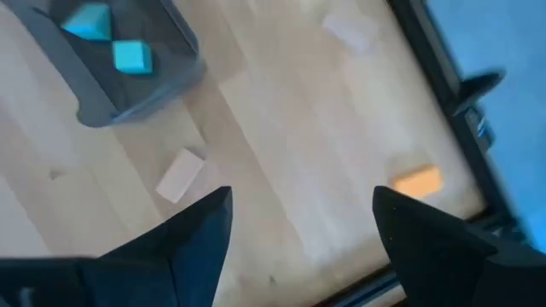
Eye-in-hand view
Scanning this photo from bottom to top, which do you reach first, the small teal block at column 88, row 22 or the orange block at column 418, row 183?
the orange block
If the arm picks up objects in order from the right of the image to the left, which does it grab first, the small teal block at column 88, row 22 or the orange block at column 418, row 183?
the orange block
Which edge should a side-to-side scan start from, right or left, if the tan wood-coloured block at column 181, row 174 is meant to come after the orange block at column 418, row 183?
right
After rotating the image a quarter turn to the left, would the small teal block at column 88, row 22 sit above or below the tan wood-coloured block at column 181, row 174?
below
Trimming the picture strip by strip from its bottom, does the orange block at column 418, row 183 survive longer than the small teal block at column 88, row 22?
no
